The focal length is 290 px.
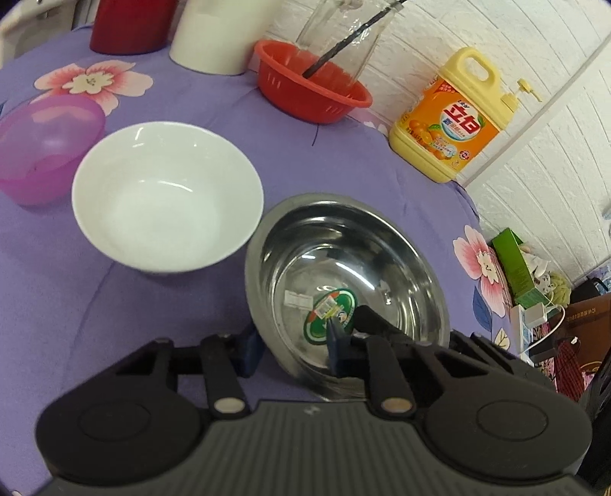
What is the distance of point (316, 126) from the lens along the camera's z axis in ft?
1.20

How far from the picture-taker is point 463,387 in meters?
0.06

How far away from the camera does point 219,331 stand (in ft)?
0.53

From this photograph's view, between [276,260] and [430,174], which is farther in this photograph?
[430,174]

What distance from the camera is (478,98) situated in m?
0.34

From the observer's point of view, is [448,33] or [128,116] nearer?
[128,116]

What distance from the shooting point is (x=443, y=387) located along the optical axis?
0.210ft

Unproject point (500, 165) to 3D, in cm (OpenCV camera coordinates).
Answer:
(42.4, -20.1, 53.0)

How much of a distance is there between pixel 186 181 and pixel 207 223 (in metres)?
0.04

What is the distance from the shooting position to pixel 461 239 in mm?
399

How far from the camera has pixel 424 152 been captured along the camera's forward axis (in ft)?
1.41

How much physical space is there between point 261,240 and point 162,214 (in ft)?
0.25

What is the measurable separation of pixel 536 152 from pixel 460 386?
0.69 meters

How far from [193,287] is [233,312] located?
3.1 cm

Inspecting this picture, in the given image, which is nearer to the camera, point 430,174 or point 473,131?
point 473,131

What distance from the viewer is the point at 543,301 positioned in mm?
545

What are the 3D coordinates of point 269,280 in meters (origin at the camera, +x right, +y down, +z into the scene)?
(-0.028, 0.016, 0.166)

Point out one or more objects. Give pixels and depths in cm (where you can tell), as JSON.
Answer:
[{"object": "steel bowl", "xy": [366, 243], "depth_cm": 20.4}, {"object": "purple bowl", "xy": [46, 148]}, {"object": "white bowl", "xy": [164, 198], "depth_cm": 17.2}, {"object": "purple flowered cloth", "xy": [343, 160], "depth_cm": 34.3}]
